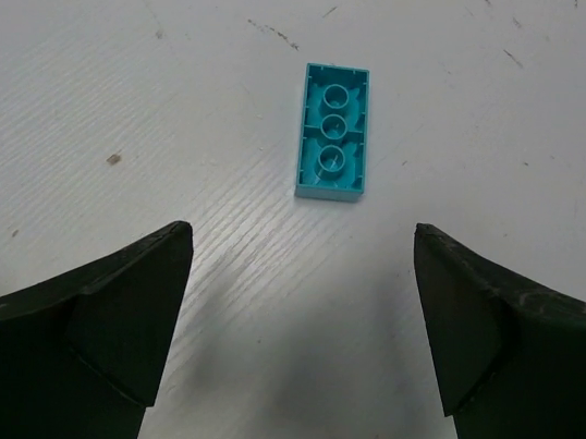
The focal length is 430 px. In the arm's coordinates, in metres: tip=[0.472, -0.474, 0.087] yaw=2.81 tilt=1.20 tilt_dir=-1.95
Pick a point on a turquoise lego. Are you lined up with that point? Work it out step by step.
Turquoise lego: at (336, 99)
Spot straight below the gripper: (290, 259)
Offset right in the image ≈ 0.021 m
Offset up in the image ≈ 0.078 m
Image right, in the arm's axes = (cos(yaw), sin(yaw)) = (cos(2.81), sin(2.81)) = (-0.946, 0.326)
Image up, in the arm's axes = (-sin(yaw), cos(yaw)) = (-0.326, -0.946)
Move = offset right × image right + offset up × image up = 0.021 × (-0.946, 0.326) + 0.078 × (-0.326, -0.946) = (-0.045, -0.067) m
Target = tip + move = (0.472, -0.474) + (-0.045, -0.067) = (0.427, -0.541) m
Distance to move = √((-0.045)² + (-0.067)²) = 0.081 m
Lined up (within 0.02 m)? 0.081 ≥ 0.02, so no
